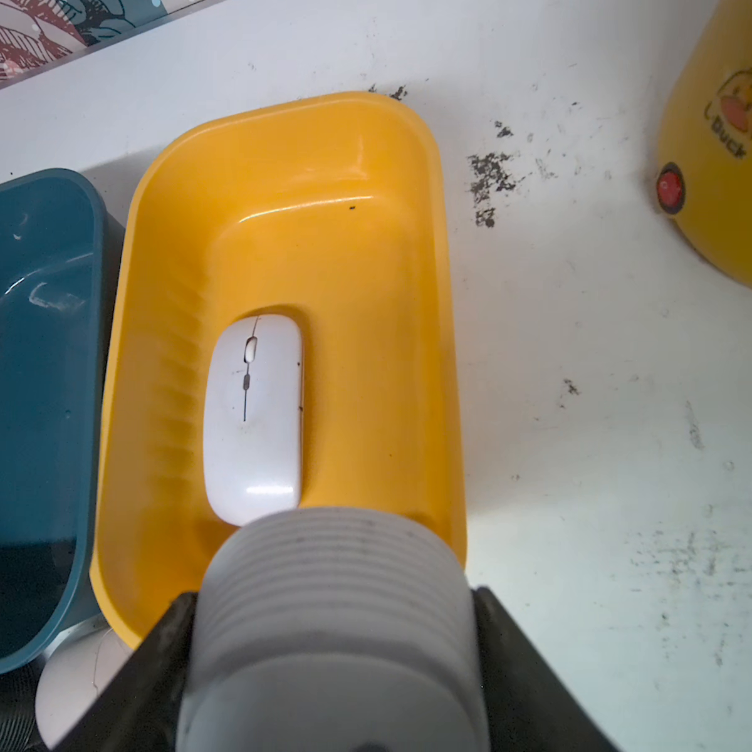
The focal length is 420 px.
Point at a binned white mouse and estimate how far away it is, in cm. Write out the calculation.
Pixel: (252, 417)
Edge pixels: (204, 420), (302, 420)
Apparent span = 302 − 204 = 98 px
Physical span ≈ 5.5 cm
Depth = focal length × physical span ÷ apparent span = 420 × 5.5 ÷ 98 = 23.6 cm
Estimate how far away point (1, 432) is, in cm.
29.3
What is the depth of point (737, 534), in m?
0.187
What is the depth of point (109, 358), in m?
0.204
